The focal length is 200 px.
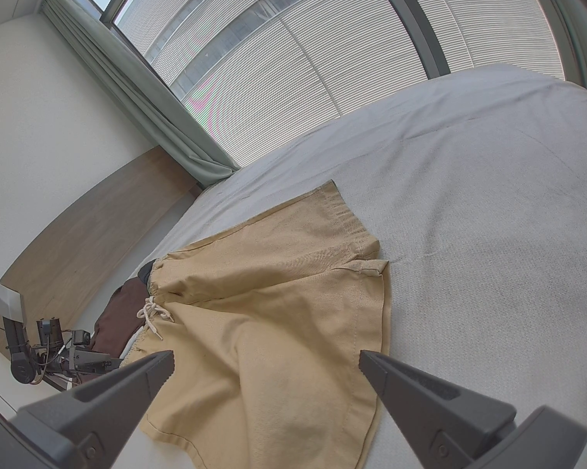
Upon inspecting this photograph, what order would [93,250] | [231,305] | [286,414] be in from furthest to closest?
[93,250] → [231,305] → [286,414]

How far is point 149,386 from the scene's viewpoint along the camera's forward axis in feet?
0.177

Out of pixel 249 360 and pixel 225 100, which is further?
pixel 225 100

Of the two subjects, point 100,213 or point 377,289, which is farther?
point 100,213

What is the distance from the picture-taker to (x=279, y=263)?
21.7 cm

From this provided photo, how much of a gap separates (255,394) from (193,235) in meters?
0.609

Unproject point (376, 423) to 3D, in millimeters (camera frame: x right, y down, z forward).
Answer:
(58, 118, 93)

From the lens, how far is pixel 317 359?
0.149 meters

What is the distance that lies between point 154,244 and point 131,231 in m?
0.148

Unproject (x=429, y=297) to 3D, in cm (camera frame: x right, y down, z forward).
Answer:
(11.0, 4.8, 14.2)

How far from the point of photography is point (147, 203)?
0.991m

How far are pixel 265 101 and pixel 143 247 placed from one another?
1.080 meters

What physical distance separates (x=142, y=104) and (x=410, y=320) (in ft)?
5.038

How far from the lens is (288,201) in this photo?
400 millimetres

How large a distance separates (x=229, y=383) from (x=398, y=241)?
0.735 feet

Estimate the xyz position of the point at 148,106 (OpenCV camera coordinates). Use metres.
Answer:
(-0.850, -0.818, 0.930)

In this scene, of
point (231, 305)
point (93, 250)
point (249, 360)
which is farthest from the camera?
point (93, 250)

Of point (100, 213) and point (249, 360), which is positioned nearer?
point (249, 360)

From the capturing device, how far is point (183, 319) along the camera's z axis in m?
0.223

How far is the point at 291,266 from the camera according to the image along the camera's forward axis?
208 millimetres

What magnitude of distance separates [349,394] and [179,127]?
1.427 meters

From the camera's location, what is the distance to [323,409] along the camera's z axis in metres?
0.114

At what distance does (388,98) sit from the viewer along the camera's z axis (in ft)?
2.424
